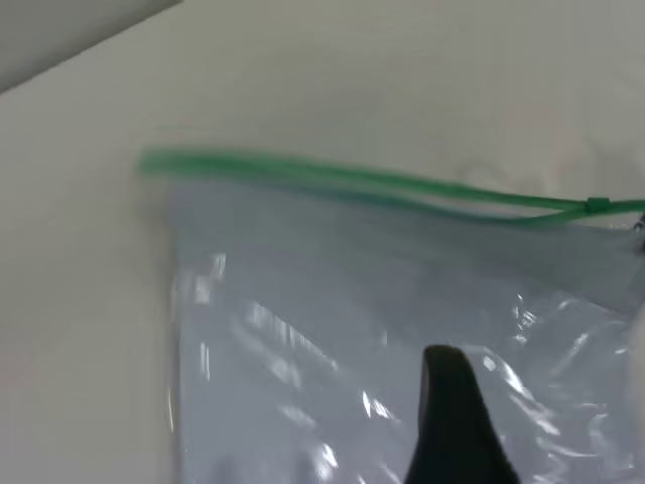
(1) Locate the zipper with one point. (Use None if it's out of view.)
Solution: (382, 188)
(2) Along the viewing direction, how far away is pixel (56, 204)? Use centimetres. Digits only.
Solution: 42.1
